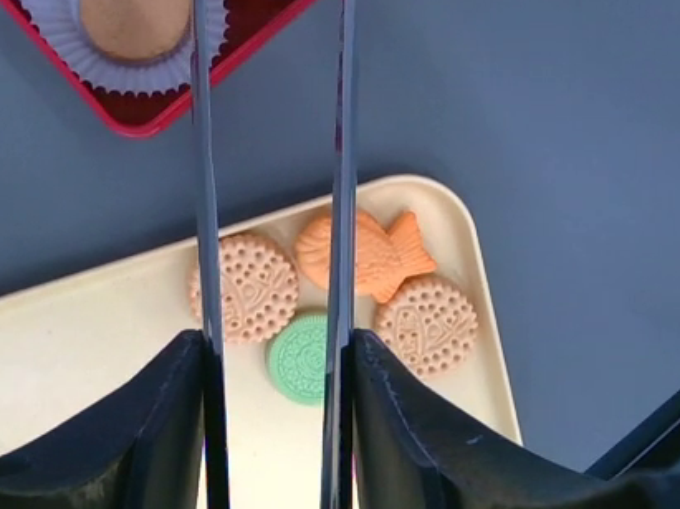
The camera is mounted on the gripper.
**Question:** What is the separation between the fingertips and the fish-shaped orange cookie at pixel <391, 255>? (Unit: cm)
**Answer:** around 14.3 centimetres

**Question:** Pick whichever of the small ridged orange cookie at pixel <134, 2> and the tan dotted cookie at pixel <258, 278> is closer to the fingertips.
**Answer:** the tan dotted cookie

